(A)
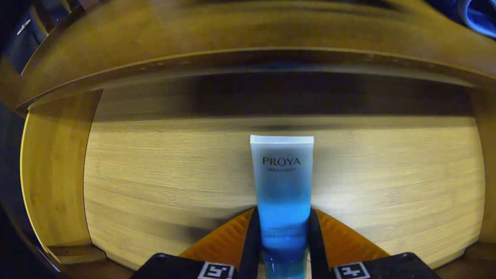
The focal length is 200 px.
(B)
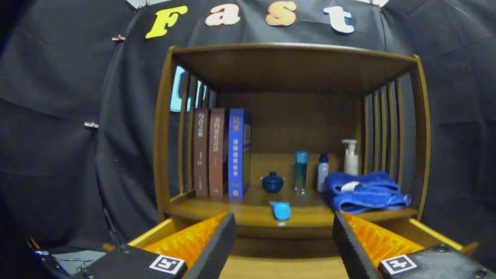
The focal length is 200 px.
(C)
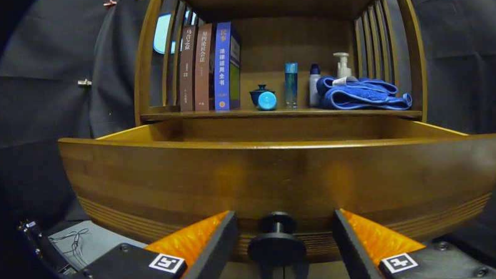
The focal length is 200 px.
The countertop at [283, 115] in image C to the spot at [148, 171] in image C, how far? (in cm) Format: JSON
{"value_cm": 22.9}
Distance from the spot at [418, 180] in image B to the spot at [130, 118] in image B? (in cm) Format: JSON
{"value_cm": 129.5}
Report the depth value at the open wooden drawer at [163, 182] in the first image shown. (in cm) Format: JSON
{"value_cm": 17.6}
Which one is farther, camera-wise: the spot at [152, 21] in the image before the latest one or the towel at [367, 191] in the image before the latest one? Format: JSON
{"value": "spot at [152, 21] in the image before the latest one"}
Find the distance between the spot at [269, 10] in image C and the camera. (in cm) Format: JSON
{"value_cm": 51.6}
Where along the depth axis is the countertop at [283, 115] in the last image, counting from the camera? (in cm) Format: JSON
{"value_cm": 31.5}
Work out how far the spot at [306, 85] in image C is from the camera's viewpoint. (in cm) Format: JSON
{"value_cm": 60.3}
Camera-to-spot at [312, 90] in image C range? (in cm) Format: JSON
{"value_cm": 52.2}
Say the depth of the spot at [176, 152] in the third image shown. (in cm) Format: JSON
{"value_cm": 13.4}
